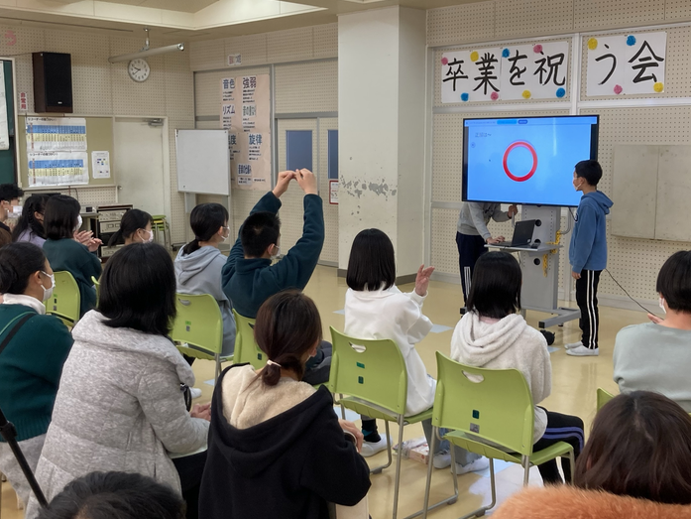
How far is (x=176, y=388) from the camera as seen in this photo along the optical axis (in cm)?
208

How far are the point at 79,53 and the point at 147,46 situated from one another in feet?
2.88

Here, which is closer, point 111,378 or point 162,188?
point 111,378

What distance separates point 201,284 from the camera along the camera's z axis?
13.5 ft

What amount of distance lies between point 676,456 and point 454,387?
1584mm

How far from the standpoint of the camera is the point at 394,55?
7.43m

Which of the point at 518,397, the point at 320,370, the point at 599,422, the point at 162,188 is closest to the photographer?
the point at 599,422

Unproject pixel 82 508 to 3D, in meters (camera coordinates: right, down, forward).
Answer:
(-0.36, 0.34, 1.03)

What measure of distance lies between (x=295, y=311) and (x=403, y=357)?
4.10 feet

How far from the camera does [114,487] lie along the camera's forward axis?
42.2 inches

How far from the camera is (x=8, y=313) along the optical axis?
2.43 metres

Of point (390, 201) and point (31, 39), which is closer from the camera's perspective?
point (390, 201)

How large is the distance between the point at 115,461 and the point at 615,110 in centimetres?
564

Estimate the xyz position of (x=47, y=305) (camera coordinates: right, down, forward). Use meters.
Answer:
(-1.79, 0.27, 4.59)

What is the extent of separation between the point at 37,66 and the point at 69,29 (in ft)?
2.30

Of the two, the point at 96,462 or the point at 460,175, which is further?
the point at 460,175

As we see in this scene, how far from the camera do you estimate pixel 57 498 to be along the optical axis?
3.52 feet

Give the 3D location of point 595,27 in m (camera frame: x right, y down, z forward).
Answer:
(2.13, -1.98, 6.52)

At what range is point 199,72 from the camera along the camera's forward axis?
34.8 ft

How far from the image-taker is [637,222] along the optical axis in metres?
6.42

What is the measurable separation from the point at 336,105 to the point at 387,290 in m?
5.86

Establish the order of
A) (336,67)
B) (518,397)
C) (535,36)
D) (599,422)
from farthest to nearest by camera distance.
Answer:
1. (336,67)
2. (535,36)
3. (518,397)
4. (599,422)

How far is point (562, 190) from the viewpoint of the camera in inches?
232
